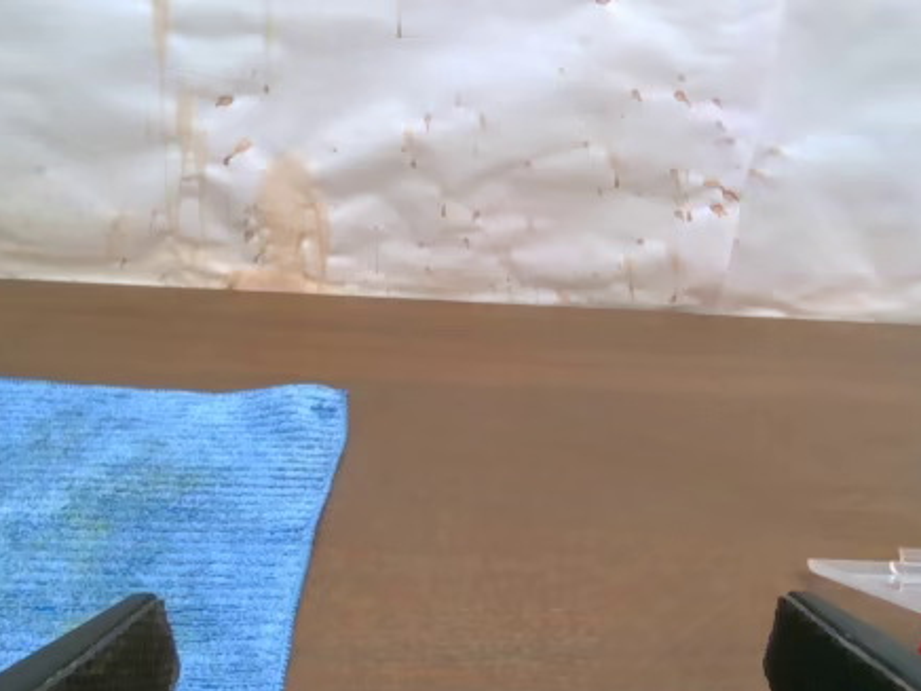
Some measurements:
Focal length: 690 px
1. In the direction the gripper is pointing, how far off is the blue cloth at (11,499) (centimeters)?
20.4 cm
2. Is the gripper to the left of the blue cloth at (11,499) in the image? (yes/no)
no
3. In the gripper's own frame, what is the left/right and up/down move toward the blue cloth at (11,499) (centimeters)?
24.5 cm left; 13.9 cm down
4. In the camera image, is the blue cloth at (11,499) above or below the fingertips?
above
